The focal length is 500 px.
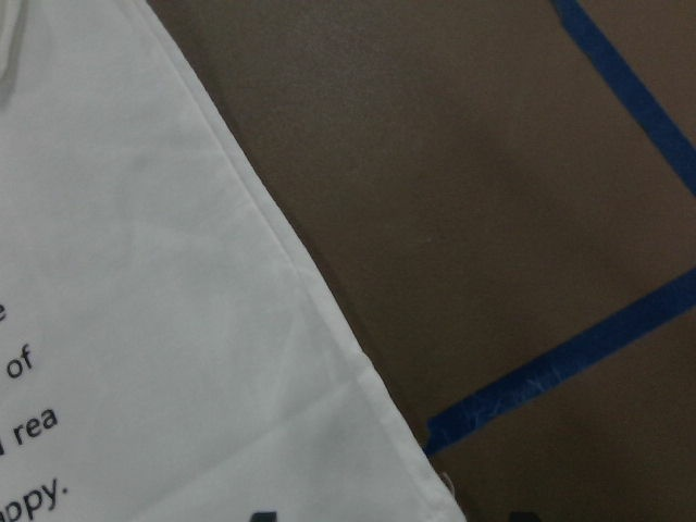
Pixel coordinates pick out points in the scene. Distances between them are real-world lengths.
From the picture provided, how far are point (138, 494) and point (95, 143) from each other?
0.432 ft

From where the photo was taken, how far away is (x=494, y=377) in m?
0.162

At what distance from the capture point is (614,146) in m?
0.173

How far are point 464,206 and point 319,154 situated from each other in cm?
5.7

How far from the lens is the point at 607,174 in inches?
6.75

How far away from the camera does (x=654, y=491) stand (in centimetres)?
14.9

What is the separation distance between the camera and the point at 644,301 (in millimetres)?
161

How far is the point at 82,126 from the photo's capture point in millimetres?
202

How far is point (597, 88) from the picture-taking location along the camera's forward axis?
178mm

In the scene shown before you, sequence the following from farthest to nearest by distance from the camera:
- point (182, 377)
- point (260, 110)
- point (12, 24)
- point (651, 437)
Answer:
point (12, 24)
point (260, 110)
point (182, 377)
point (651, 437)

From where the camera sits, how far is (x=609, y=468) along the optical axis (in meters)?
0.152

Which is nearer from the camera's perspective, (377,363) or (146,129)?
(377,363)

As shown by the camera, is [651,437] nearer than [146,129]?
Yes

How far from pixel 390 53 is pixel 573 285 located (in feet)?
0.354

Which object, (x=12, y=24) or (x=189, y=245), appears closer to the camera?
(x=189, y=245)

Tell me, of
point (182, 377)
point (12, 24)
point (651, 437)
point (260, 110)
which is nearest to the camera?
point (651, 437)

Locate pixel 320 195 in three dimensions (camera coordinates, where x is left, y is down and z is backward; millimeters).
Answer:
(11, -23, -184)

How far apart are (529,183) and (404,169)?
0.044 m

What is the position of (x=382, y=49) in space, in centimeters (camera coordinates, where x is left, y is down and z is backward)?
(-1.3, -8.1, -19.3)

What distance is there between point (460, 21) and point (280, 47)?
7.1 cm

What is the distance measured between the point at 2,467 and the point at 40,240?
0.082m

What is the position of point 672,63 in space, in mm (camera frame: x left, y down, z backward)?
(-114, -69, -177)

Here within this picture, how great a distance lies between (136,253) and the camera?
18.5 cm
